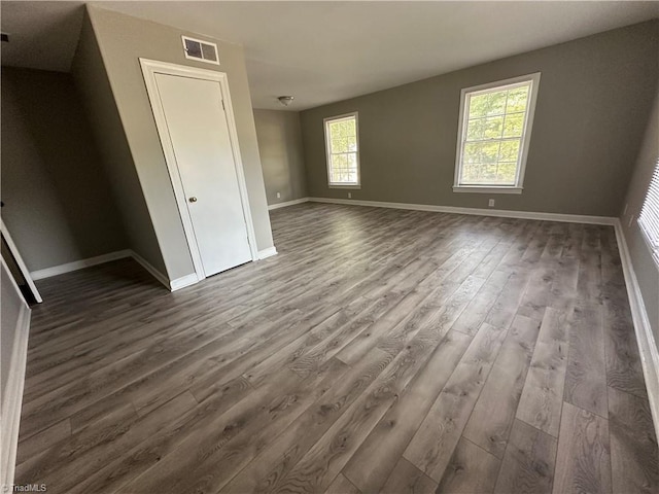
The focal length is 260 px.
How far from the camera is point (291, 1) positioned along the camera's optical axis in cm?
224

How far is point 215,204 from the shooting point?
3062 millimetres

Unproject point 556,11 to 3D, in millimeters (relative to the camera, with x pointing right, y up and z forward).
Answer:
(2425, 2513, 2748)

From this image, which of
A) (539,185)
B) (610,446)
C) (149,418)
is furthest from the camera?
(539,185)

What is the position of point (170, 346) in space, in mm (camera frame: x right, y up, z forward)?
(-1215, -759, 1965)

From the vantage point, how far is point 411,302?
7.48 feet

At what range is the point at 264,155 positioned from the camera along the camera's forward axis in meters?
6.91

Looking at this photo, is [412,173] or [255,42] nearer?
[255,42]

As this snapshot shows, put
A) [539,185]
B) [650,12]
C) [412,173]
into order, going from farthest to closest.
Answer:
1. [412,173]
2. [539,185]
3. [650,12]

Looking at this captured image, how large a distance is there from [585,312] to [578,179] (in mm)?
2996

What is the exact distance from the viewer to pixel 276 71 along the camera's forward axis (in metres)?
3.96

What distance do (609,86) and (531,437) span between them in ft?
15.2

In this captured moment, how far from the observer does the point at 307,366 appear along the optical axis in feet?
5.46

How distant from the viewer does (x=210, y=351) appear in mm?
1878

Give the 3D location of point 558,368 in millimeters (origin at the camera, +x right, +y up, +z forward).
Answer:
(1337, -712, 1502)

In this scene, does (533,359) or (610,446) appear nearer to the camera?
(610,446)

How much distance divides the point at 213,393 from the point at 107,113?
2.91 m

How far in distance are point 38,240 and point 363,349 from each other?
4.56 meters

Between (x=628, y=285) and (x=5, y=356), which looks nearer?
(x=5, y=356)

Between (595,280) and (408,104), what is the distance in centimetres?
442

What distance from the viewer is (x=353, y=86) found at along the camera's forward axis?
5.18 metres

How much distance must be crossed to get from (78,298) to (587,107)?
6.88m

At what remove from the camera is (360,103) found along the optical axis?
602 centimetres
